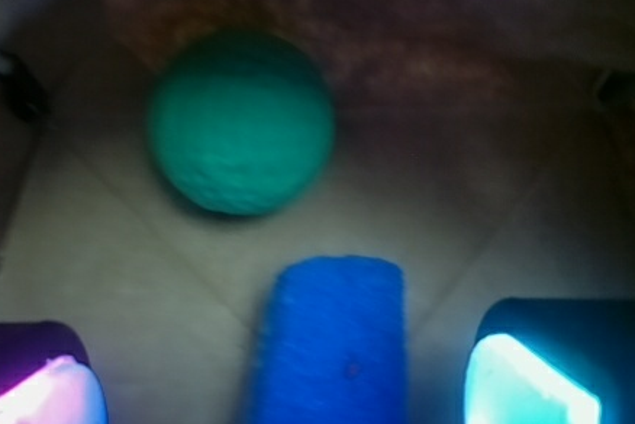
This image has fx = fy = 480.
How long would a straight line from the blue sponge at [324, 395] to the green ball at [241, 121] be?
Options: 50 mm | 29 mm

50 mm

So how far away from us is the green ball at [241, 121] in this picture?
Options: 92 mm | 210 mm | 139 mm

92 mm

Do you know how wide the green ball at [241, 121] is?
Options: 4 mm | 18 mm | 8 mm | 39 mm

39 mm

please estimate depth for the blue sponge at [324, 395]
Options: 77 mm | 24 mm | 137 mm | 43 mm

77 mm

